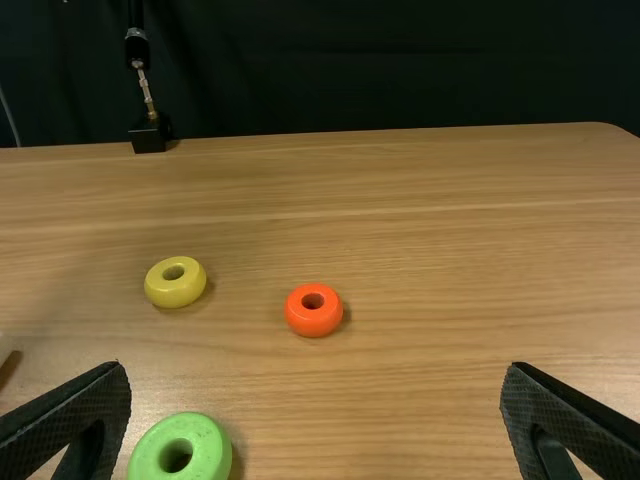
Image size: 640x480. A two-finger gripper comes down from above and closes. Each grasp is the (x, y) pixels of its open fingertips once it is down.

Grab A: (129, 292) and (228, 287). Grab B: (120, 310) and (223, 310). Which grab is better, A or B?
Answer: A

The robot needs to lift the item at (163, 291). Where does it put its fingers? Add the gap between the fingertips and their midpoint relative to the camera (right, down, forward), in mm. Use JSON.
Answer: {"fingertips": [[134, 302], [218, 274]], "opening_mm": 70, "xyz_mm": [-114, 39, 326]}

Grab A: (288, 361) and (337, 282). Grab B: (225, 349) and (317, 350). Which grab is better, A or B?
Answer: A

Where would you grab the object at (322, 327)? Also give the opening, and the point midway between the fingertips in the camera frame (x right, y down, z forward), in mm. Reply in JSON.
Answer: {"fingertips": [[271, 319], [357, 315]], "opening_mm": 65, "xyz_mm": [1, 57, 294]}

